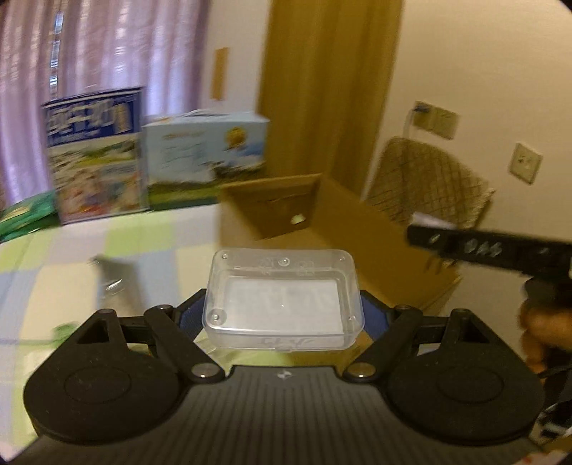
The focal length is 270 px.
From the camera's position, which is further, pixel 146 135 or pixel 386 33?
pixel 386 33

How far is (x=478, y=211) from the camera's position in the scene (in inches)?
23.04

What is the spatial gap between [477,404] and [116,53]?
5.192 ft

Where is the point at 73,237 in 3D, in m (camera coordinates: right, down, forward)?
(-0.444, 0.019, 0.434)

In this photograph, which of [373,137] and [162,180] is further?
[373,137]

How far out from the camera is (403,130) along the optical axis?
84.0 centimetres

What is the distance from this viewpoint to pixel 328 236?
54.6 centimetres

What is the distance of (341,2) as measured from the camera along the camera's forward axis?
57.8 cm

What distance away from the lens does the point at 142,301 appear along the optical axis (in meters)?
0.344

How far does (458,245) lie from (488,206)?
27.09 inches

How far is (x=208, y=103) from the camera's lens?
3.582 ft

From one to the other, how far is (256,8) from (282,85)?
0.276 meters

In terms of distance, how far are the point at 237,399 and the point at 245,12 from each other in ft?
3.209

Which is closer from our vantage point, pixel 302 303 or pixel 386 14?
pixel 302 303

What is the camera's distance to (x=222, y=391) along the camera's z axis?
0.172 feet

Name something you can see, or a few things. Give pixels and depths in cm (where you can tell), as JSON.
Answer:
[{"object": "clear plastic case", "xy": [282, 297]}, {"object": "desk", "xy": [142, 246], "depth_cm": 46.0}]

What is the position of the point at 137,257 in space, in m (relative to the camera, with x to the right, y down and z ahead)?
(-0.269, 0.052, 0.435)

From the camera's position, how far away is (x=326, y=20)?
1.972ft
